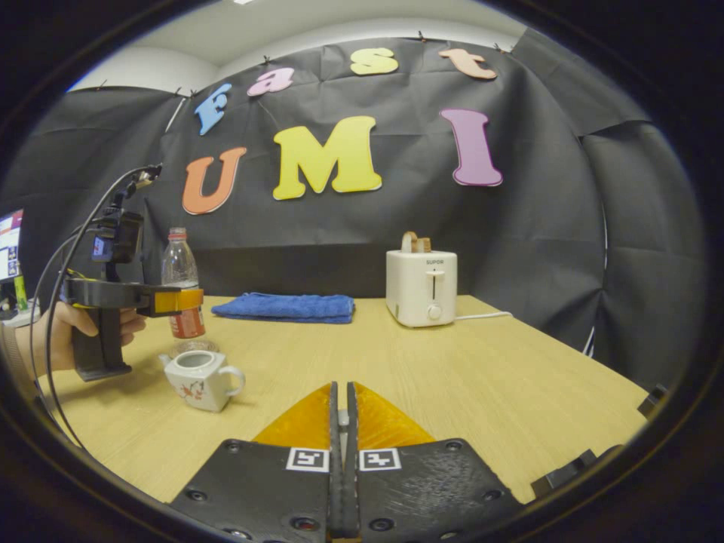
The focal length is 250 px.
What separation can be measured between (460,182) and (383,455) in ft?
2.295

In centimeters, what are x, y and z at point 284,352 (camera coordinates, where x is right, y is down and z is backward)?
(-12.7, 15.2, -36.3)

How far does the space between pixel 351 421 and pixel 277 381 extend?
22.3 centimetres

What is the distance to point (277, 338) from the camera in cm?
42.6

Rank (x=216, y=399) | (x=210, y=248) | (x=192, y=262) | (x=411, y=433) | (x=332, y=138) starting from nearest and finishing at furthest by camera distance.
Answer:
1. (x=411, y=433)
2. (x=216, y=399)
3. (x=192, y=262)
4. (x=332, y=138)
5. (x=210, y=248)

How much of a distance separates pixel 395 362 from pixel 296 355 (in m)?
0.156

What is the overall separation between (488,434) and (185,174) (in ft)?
4.317

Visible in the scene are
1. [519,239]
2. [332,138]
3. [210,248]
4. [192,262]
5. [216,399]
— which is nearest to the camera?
[216,399]

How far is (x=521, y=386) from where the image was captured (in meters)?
0.222

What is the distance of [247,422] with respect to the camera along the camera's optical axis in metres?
0.177

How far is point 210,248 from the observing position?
75.8 centimetres

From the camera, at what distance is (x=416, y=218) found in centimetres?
65.7

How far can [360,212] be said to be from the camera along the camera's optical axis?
68.7 cm

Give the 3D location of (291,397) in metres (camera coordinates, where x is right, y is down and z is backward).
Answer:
(-0.080, 0.166, -0.235)

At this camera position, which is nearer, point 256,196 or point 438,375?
point 438,375

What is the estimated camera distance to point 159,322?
17.48 inches

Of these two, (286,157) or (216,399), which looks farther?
(286,157)

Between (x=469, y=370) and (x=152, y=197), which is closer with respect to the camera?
(x=469, y=370)

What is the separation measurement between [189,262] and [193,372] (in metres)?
0.204

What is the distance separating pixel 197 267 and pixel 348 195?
2.096ft

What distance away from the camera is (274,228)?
73.2 cm

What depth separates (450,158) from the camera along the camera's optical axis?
59.3cm

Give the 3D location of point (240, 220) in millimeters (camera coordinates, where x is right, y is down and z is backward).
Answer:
(-422, -206, -747)
